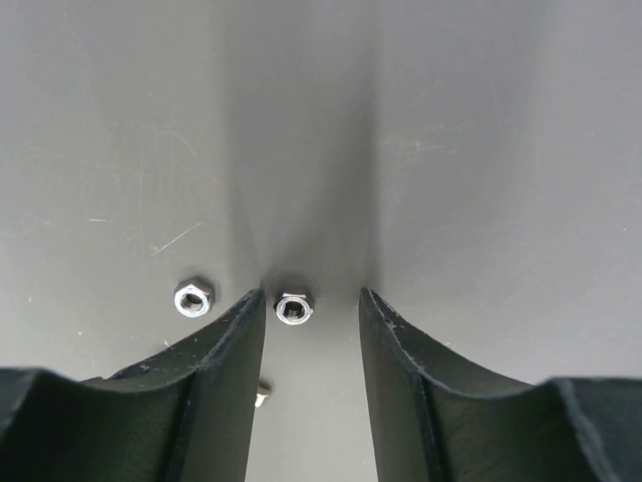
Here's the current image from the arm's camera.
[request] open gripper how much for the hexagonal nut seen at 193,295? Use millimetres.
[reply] Probably around 15 mm.
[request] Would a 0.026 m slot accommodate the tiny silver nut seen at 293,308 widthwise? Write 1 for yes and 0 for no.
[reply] 1
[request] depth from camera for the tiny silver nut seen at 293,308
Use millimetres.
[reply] Its depth is about 154 mm.
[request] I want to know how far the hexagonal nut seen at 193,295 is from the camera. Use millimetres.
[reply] About 151 mm.
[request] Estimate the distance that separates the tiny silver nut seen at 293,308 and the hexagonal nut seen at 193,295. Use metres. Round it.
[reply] I get 0.04 m.
